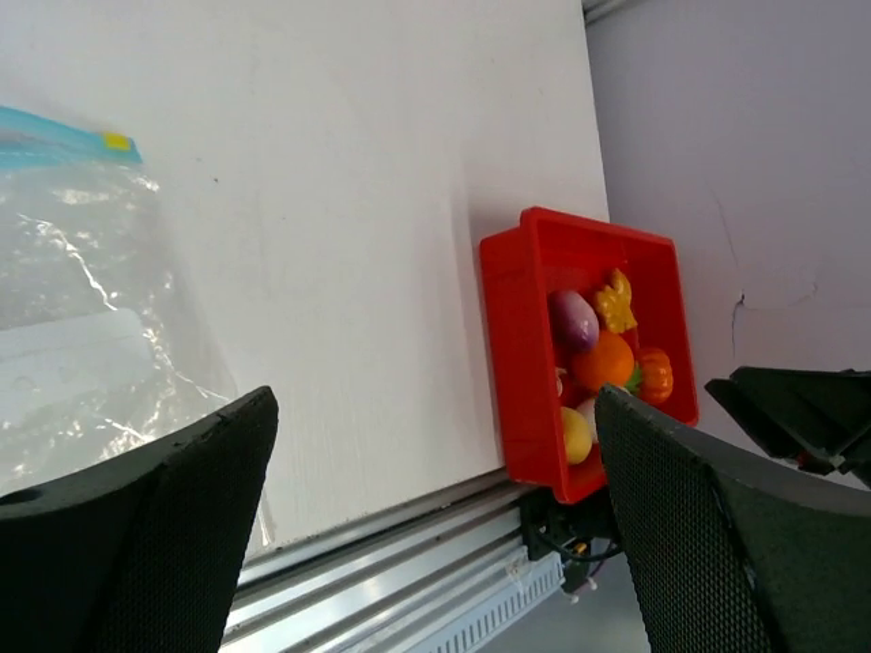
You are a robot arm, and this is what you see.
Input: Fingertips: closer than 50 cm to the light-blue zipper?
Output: yes
